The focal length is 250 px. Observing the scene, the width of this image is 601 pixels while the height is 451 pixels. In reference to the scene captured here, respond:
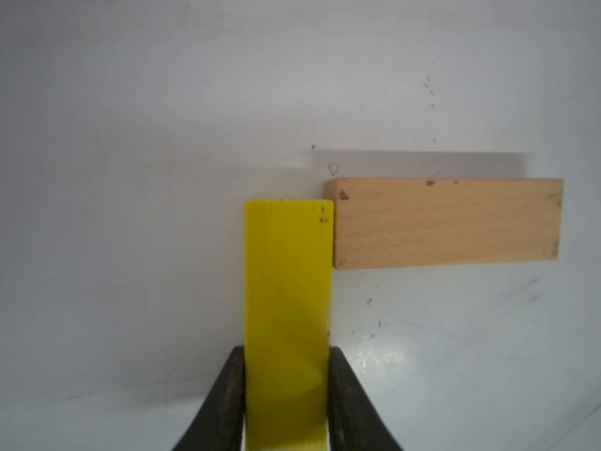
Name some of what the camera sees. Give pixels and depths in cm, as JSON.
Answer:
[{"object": "yellow plank", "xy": [287, 273], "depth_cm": 7.9}, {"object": "beige plank", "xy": [445, 224], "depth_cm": 9.1}]

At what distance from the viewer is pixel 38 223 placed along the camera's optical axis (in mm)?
80

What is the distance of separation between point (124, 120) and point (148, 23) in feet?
0.10

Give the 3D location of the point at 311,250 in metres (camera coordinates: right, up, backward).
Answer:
(0.003, -0.007, -0.080)

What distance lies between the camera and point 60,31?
7.5cm

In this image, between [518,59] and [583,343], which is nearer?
[518,59]

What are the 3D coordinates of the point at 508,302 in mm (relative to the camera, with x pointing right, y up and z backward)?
(89, -31, -115)

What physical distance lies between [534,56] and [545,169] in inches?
1.67

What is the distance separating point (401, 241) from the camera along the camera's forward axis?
0.291 feet

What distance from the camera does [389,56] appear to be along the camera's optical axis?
3.69 inches

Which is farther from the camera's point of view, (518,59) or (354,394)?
(518,59)

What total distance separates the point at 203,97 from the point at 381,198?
6.8 cm

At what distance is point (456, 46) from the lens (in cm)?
9.8

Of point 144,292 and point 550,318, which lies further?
point 550,318

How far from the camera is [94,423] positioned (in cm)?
9.1

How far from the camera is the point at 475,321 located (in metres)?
0.11

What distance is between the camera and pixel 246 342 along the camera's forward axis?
8.0 cm
